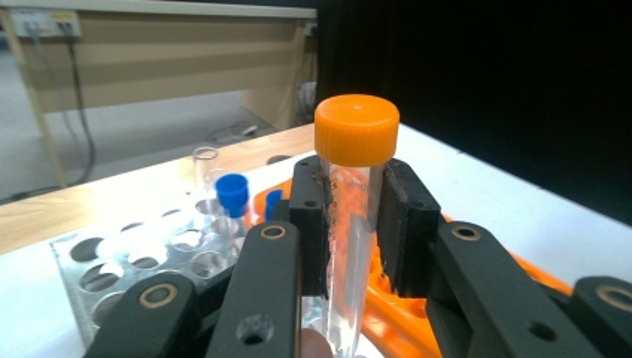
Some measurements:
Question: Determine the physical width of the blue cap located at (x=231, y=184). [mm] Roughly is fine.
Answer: 14 millimetres.

